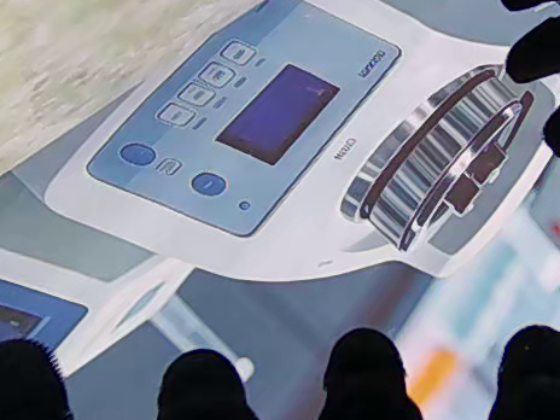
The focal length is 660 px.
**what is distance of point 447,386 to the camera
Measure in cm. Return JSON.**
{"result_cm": 65.5}

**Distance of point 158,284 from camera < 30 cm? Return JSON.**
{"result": false}

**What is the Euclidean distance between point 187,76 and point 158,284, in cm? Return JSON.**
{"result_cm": 21.3}

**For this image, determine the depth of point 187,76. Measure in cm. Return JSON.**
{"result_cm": 67.7}

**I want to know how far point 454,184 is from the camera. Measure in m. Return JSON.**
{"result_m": 0.744}

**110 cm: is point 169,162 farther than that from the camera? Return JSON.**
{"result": false}

